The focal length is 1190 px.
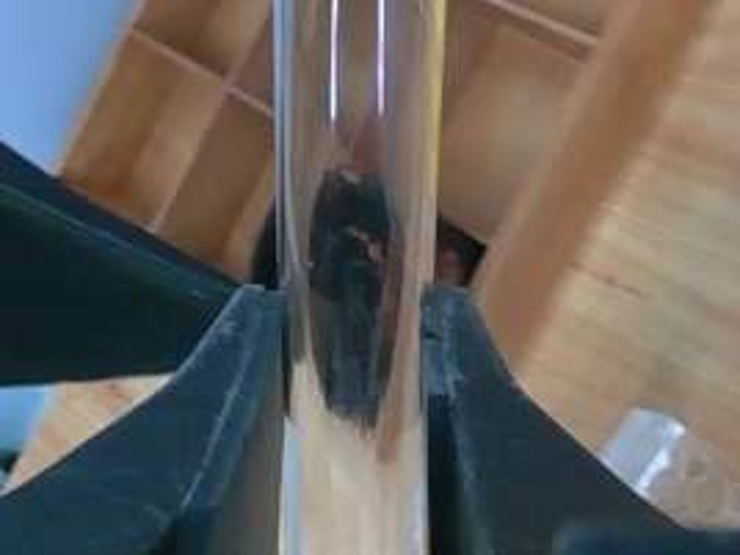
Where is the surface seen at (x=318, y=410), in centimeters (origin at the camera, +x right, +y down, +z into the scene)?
(-0.6, 1.5, 14.1)

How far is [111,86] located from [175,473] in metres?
0.54

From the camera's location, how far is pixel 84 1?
2.002ft

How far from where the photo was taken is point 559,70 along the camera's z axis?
49.1 centimetres

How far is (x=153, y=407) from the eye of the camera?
0.11 metres

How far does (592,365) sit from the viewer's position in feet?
1.51

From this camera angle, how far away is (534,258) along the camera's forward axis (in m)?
0.46

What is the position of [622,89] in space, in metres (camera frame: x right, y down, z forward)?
(0.096, -0.072, 0.445)

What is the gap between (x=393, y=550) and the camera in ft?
0.50

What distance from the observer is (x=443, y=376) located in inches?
4.42

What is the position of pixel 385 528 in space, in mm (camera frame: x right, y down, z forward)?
(2, 31, 150)

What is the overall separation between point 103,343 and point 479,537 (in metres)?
0.15

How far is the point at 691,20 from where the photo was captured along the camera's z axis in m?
0.46

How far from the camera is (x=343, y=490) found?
14.7 centimetres
